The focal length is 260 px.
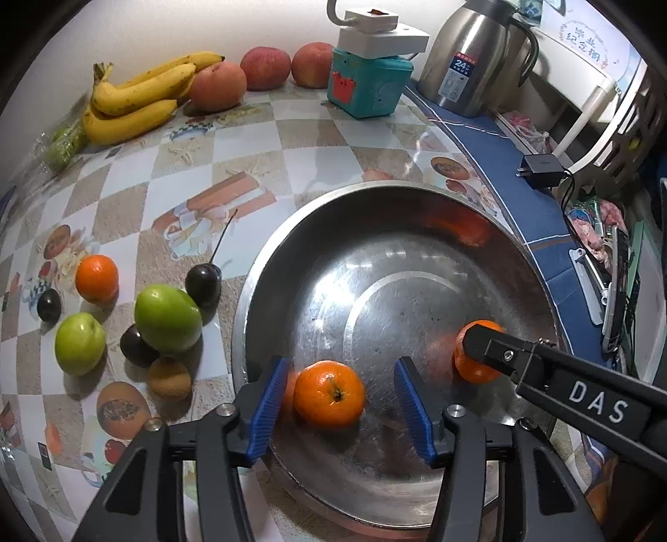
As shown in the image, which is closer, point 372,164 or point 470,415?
point 470,415

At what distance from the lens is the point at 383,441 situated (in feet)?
0.45

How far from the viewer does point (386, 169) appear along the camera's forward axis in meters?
0.22

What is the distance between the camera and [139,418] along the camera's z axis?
11.3cm

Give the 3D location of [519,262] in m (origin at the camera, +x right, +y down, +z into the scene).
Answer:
(0.152, -0.026, 0.174)

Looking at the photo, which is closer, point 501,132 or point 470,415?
point 470,415

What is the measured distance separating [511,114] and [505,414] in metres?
0.63

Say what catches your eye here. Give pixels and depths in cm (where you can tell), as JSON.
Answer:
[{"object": "steel bowl", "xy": [417, 200], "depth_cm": 18.0}, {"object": "orange", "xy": [329, 394], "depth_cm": 11.6}, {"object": "brown fruit", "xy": [170, 377], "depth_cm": 11.2}, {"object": "steel flask", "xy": [471, 54]}, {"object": "teal box", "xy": [367, 90], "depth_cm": 22.0}]

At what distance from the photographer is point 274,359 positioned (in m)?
0.11

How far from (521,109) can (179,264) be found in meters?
0.73

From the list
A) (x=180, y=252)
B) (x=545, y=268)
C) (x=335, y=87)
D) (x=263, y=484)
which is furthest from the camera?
(x=335, y=87)

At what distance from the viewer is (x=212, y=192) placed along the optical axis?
0.600 ft

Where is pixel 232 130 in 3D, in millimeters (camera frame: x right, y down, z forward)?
(-112, -174, 217)

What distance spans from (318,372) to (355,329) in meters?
0.04

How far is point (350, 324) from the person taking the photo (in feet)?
0.53

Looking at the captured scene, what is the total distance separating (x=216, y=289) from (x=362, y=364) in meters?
0.10

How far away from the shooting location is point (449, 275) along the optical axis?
18.9 cm

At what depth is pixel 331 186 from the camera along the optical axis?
0.658ft
